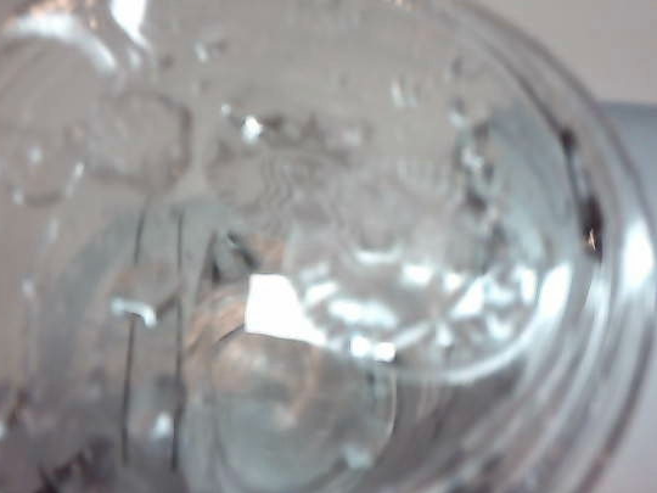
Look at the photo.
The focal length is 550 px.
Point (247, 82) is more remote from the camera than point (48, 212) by 37 mm.
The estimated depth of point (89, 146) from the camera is 199 mm.
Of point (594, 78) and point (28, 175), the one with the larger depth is point (594, 78).
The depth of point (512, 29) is 246 mm.
